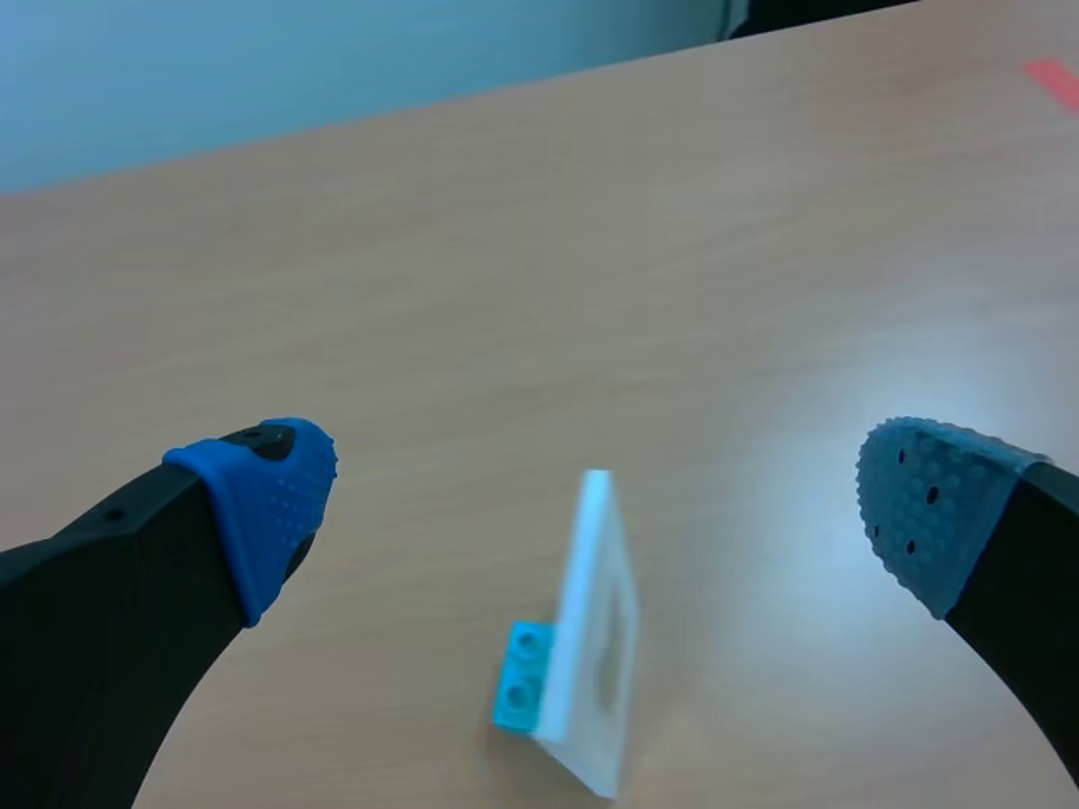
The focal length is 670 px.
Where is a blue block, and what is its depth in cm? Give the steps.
Position in the image: (525, 676)
Edge pixels: (512, 731), (533, 622)
Span in the image = sqrt((533 - 512)**2 + (731 - 622)**2) = 111 px
Actual span ~ 3.1 cm
Depth = focal length * actual span / span in the image = 670 * 3.1 / 111 = 18.7 cm
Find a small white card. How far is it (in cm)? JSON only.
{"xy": [594, 659], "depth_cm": 14.8}
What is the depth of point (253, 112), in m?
0.572
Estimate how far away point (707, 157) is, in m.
0.349
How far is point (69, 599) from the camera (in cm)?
6.4
